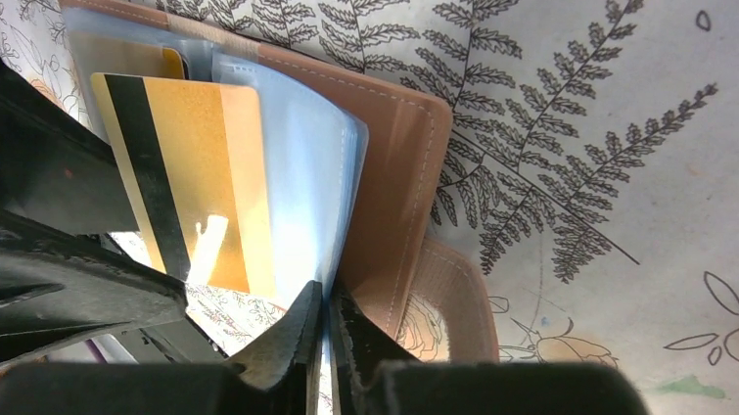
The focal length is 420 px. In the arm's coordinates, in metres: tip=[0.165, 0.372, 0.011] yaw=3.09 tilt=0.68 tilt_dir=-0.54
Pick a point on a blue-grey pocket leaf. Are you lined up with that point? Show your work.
Blue-grey pocket leaf: at (300, 163)
Where the gripper would land if lowered straight down: (336, 279)
Offset right in the picture ≈ -0.004 m
Offset up in the picture ≈ 0.048 m
Picture right, in the arm's axes = (cos(yaw), sin(yaw)) = (cos(3.09), sin(3.09)) = (-0.999, 0.052)
Picture up, in the arm's axes = (-sin(yaw), cos(yaw)) = (-0.052, -0.999)
Move = offset right * picture right + offset up * picture up = -0.004 * (-0.999, 0.052) + 0.048 * (-0.052, -0.999) = (0.002, -0.048) m
Target = tip + move = (0.165, 0.372) + (0.002, -0.048) = (0.167, 0.324) m
Length of the move = sqrt(0.002^2 + (-0.048)^2) = 0.048 m
Lined up (within 0.02 m)? 0.048 >= 0.02, so no
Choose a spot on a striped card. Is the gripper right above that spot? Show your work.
Striped card: at (203, 173)
Where the gripper would land if lowered straight down: (336, 279)
Offset right in the picture ≈ -0.040 m
Offset up in the picture ≈ 0.038 m
Picture right, in the arm's axes = (cos(yaw), sin(yaw)) = (cos(3.09), sin(3.09)) = (-0.999, 0.052)
Picture up, in the arm's axes = (-sin(yaw), cos(yaw)) = (-0.052, -0.999)
Move = offset right * picture right + offset up * picture up = -0.040 * (-0.999, 0.052) + 0.038 * (-0.052, -0.999) = (0.038, -0.040) m
Target = tip + move = (0.165, 0.372) + (0.038, -0.040) = (0.203, 0.332) m
Length of the move = sqrt(0.038^2 + (-0.040)^2) = 0.055 m
Lined up (within 0.02 m)? 0.055 >= 0.02, so no
